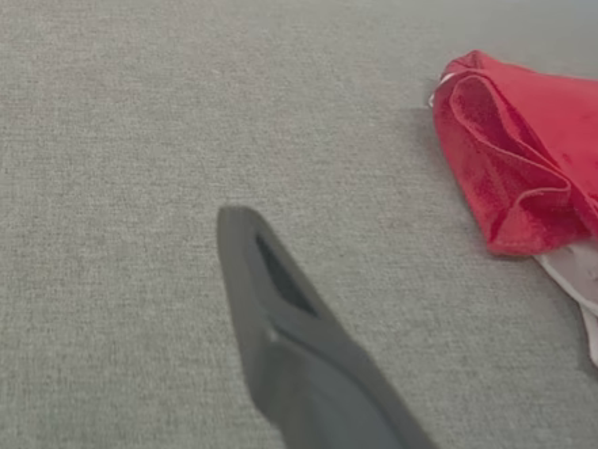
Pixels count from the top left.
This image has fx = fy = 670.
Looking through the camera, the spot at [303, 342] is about 81 mm away.
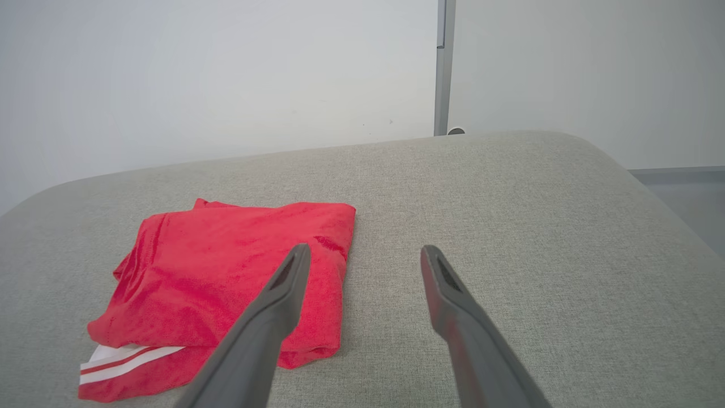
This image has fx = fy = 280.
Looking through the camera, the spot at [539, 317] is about 213 mm away.
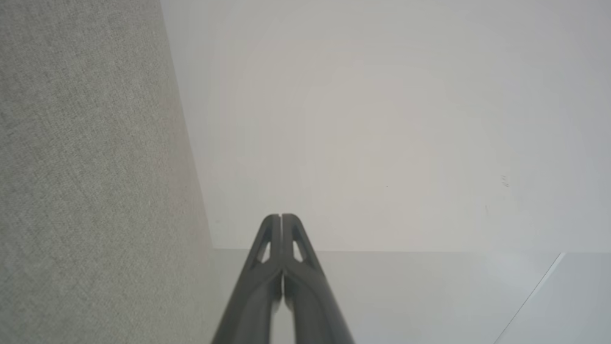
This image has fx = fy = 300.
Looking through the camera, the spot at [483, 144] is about 581 mm away.
